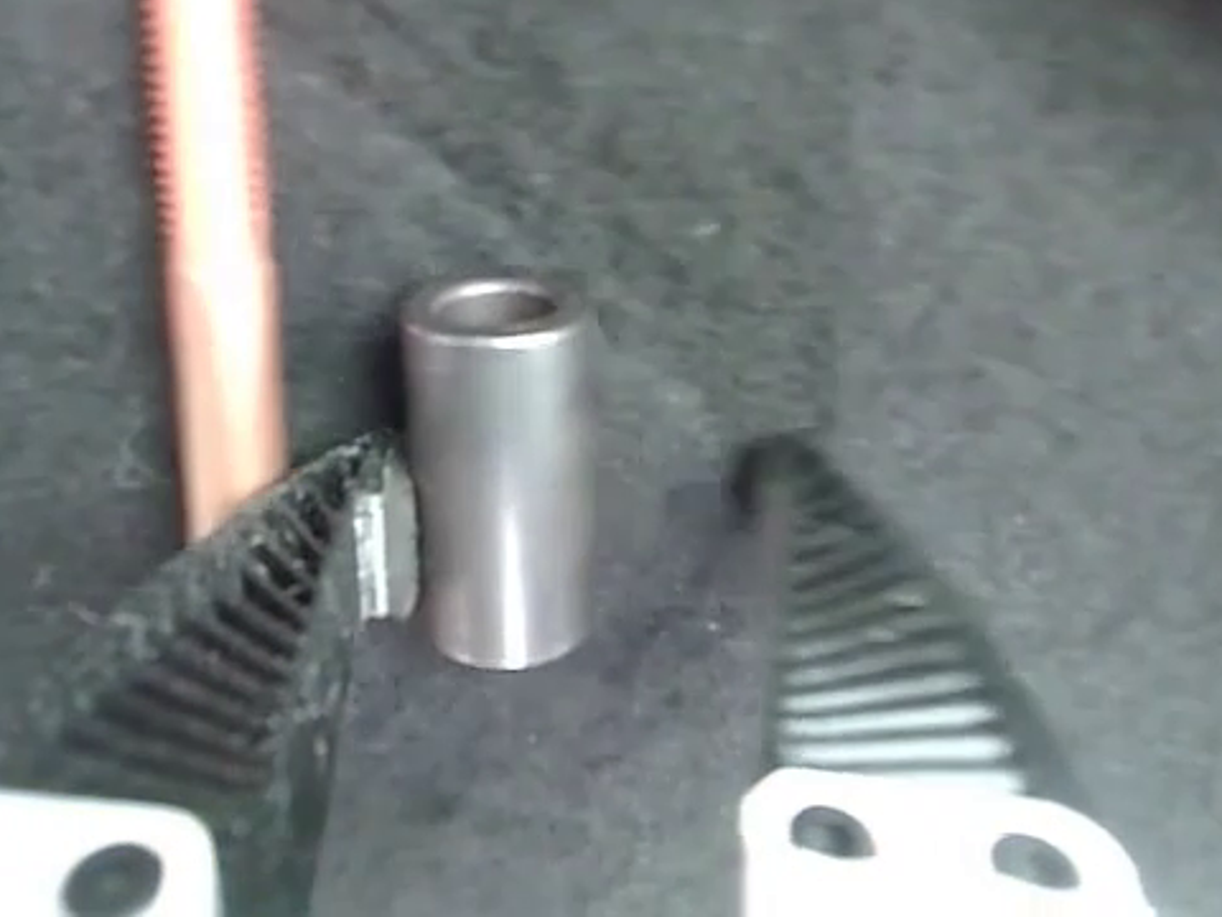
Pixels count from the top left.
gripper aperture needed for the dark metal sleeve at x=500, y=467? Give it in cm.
1.9 cm
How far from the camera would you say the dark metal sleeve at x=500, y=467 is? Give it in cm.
11.3 cm
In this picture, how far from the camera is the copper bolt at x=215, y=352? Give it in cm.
12.1 cm
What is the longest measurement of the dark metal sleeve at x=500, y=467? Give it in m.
0.041 m
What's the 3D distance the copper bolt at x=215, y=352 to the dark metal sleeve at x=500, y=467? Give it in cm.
3.3 cm
